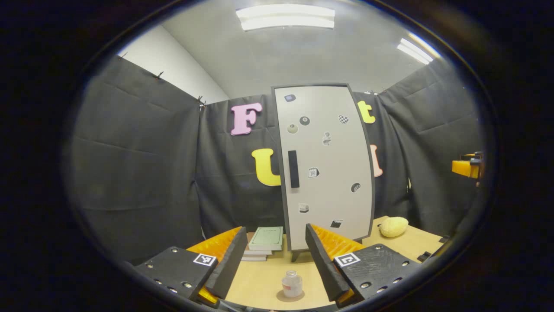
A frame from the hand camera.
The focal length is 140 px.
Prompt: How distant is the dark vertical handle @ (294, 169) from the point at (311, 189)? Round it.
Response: 12 centimetres

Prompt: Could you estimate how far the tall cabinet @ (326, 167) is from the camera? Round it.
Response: 52 centimetres

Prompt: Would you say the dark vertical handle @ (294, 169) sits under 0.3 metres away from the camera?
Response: No

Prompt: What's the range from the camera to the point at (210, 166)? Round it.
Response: 109 centimetres

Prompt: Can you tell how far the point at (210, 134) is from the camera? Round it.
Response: 118 centimetres

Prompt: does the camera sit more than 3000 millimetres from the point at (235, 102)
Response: No

